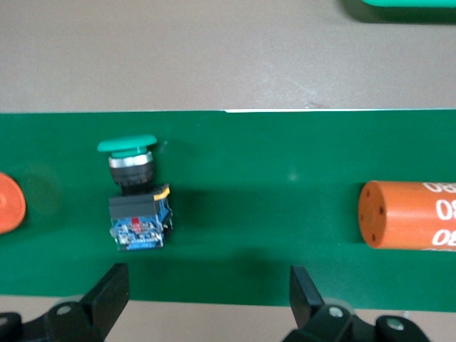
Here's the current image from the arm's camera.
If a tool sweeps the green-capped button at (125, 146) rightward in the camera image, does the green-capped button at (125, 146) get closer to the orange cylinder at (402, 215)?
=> Yes
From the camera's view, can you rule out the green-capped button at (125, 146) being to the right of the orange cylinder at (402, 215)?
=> Yes
